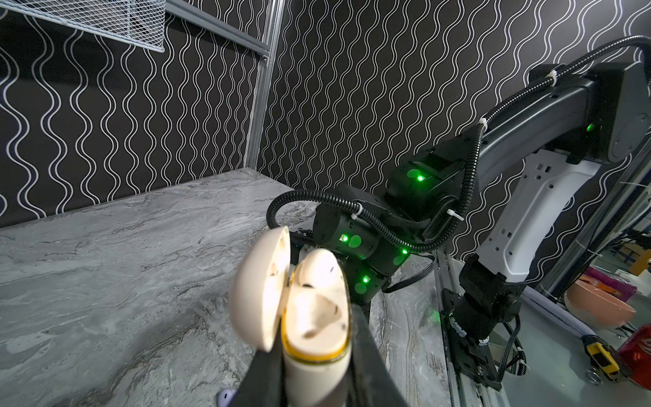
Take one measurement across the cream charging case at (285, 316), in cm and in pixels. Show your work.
Physical size: about 3.8 cm
Edge pixels: (231, 319), (350, 314)
Size in pixels = sqrt((350 - 231)^2 + (319 - 314)^2) = 119 px
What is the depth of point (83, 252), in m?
0.37
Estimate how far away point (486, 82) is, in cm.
58.0
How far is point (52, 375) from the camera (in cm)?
23.5
